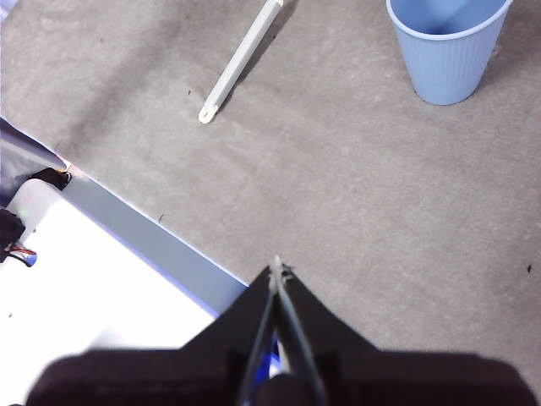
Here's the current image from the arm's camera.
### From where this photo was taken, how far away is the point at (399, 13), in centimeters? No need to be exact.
29 cm from the camera.

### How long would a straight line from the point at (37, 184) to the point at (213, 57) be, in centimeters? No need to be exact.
Roughly 28 cm in a straight line.

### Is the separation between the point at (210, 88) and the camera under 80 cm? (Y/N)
Y

